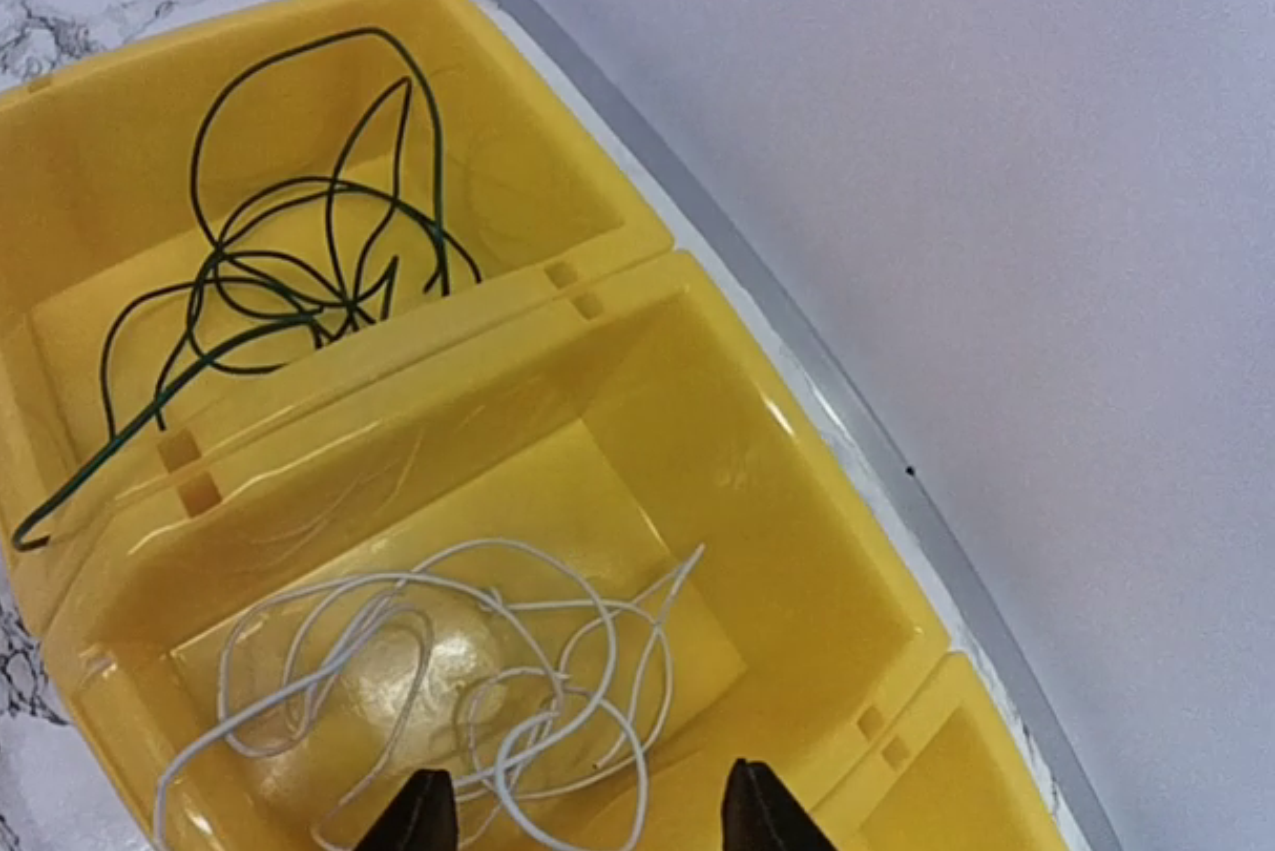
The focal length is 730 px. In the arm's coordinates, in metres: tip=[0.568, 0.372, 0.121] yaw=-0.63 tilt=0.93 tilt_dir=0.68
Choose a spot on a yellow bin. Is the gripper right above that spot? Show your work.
Yellow bin: pixel (618, 429)
Spot straight below the gripper: (468, 774)
Gap right in the image ≈ 0.038 m
Gap up in the image ≈ 0.098 m
Image right, in the arm's axes = (cos(yaw), sin(yaw)) = (cos(-0.63), sin(-0.63)) = (0.808, -0.589)
Image up, in the arm's axes = (-sin(yaw), cos(yaw)) = (0.589, 0.808)
Move = gap right × image right + gap up × image up = 0.038 × (0.808, -0.589) + 0.098 × (0.589, 0.808) = (0.088, 0.057) m
Target = tip + move = (0.568, 0.372) + (0.088, 0.057) = (0.656, 0.429) m
Distance to move = √(0.088² + 0.057²) = 0.105 m
Lined up (within 0.02 m)? 0.105 ≥ 0.02, so no
